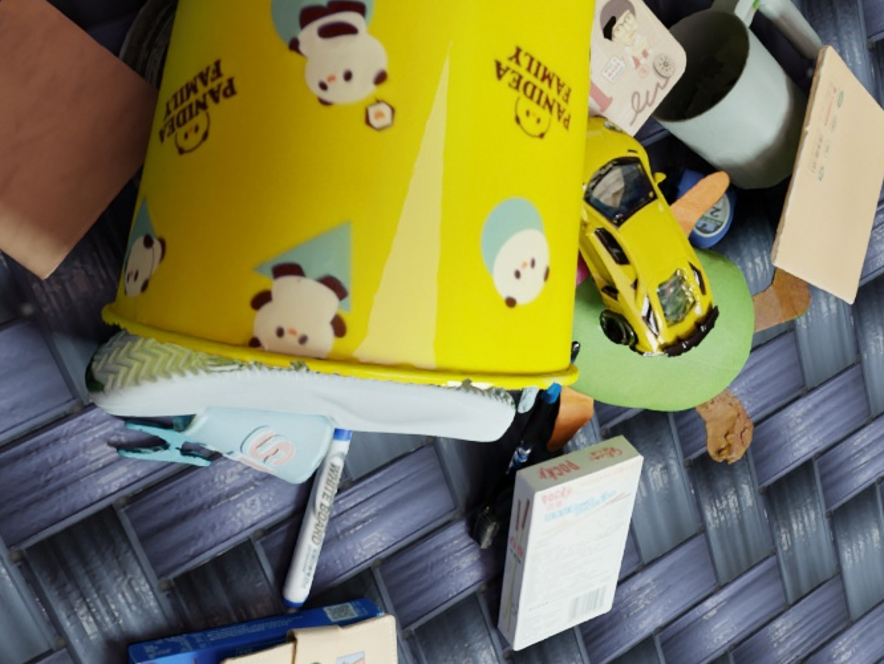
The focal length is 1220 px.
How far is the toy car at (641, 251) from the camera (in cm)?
72.6
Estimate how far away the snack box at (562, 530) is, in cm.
83.9
